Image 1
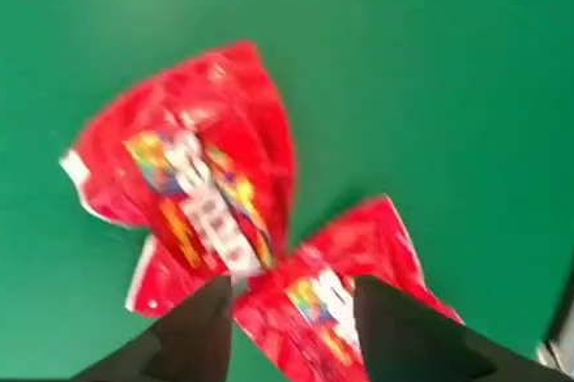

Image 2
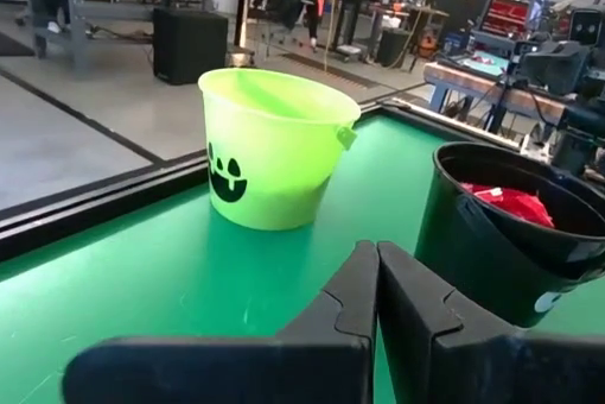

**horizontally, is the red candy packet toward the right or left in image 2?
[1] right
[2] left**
[1]

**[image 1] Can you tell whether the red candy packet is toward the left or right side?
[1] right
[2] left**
[2]

